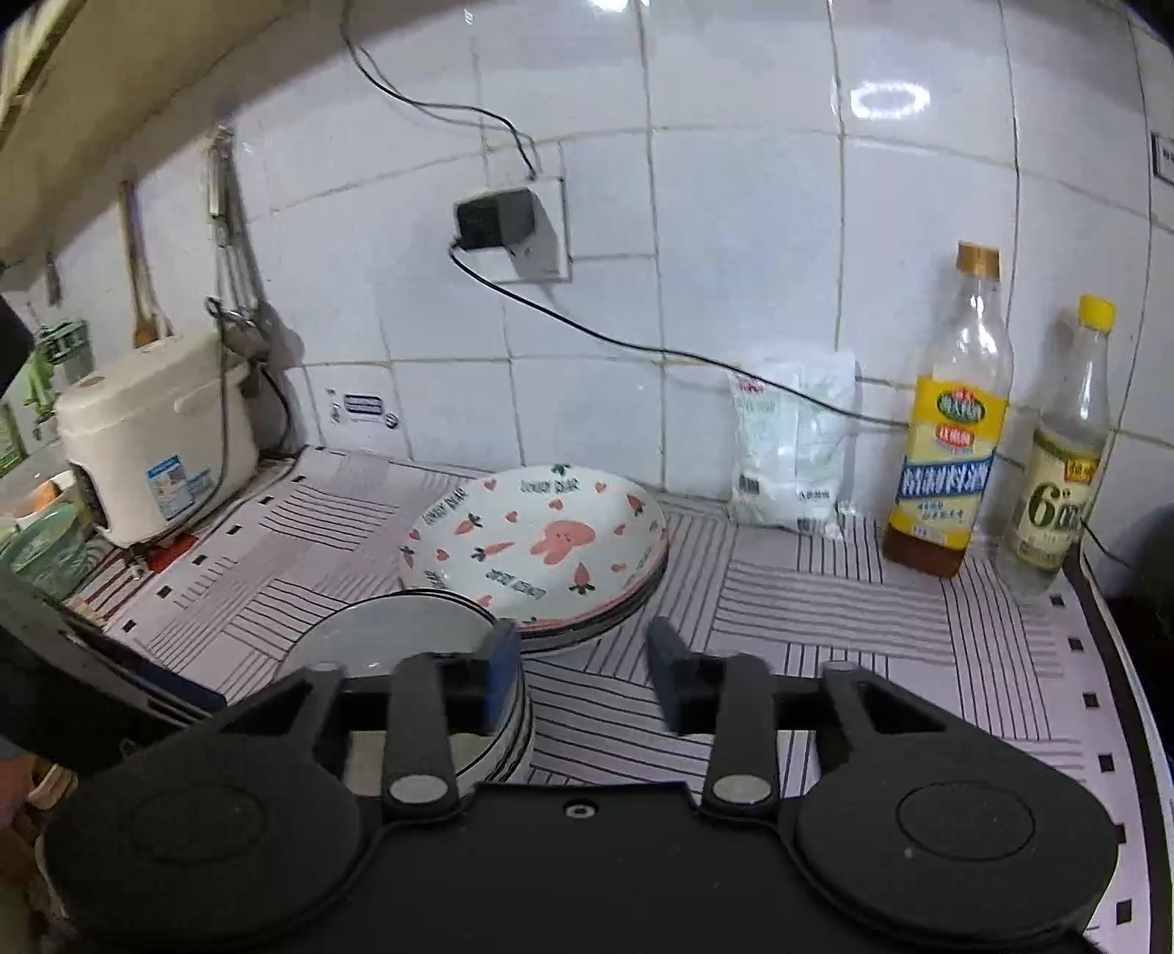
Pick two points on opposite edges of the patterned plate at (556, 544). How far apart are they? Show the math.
True span ≈ 19.3 cm
Edge pixels: (401, 574), (665, 525)
Span in the image = √((665 − 401)² + (574 − 525)²) = 269 px
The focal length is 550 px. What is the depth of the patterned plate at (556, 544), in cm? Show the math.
Distance from the camera = focal length × true span / span in the image = 550 × 19.3 / 269 = 39.5 cm
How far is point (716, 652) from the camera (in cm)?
34.7
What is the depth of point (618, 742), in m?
0.29
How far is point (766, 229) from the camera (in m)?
0.37
